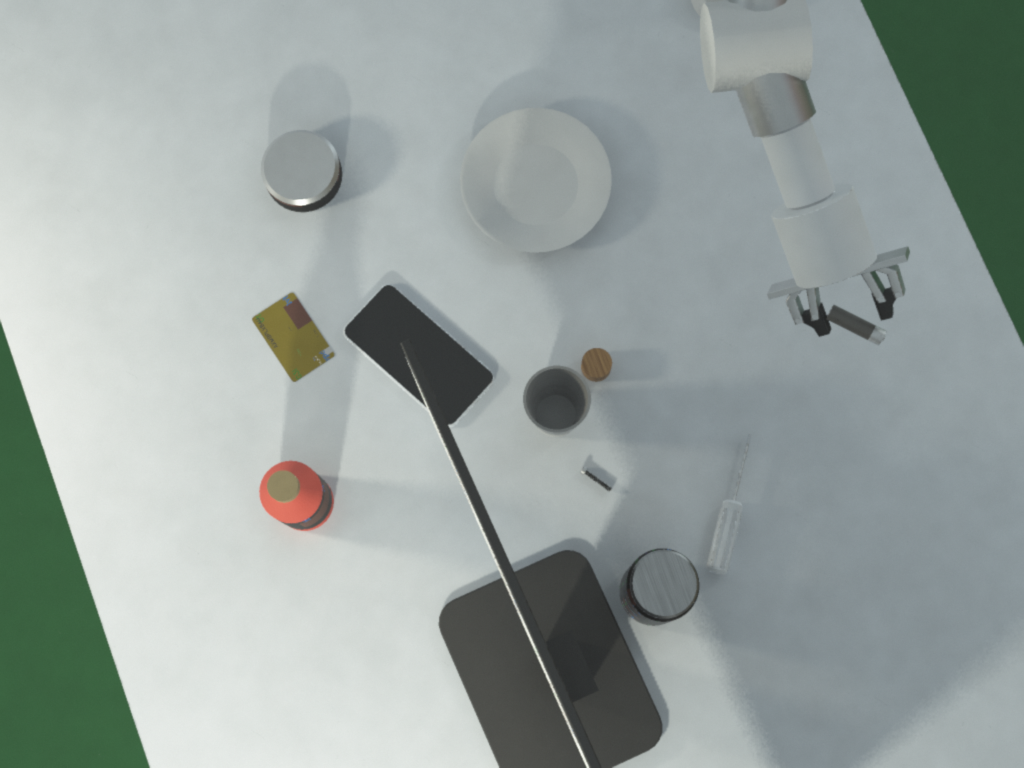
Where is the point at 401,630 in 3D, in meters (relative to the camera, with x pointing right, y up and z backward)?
(-0.114, -0.255, -1.534)

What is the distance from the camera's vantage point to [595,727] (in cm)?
150.2

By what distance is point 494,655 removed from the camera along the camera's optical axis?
4.979 feet

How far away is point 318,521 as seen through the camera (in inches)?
60.01

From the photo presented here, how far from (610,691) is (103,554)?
1.796 feet

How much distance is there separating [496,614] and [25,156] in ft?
2.38

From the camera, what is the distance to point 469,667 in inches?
59.68

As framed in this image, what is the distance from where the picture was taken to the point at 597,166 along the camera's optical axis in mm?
1610

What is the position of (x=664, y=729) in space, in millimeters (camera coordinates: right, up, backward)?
(155, -352, -1511)

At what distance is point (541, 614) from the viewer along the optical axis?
1.52 meters

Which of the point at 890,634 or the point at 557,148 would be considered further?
the point at 557,148

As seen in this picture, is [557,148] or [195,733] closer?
[195,733]

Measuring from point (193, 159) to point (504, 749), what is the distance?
0.72 metres

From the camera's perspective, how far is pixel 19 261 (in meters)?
1.62

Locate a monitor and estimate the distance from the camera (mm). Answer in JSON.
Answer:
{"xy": [513, 664], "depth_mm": 1516}

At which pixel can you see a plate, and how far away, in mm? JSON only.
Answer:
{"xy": [535, 180], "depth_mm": 1620}

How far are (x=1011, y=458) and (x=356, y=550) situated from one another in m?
0.69

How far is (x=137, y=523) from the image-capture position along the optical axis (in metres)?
1.56
